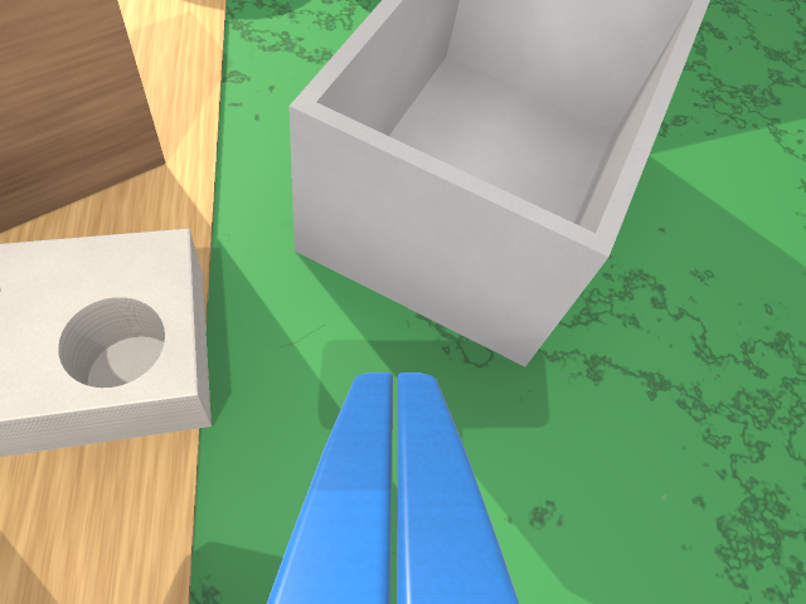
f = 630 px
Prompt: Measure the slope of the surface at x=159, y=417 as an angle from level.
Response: 90 deg

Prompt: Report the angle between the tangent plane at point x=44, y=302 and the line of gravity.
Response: 90 deg

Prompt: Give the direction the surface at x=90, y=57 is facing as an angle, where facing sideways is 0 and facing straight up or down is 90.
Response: 0 deg

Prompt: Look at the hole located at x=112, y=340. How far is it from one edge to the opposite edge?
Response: 1.1in

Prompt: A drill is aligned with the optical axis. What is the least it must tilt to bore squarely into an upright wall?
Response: 60 deg

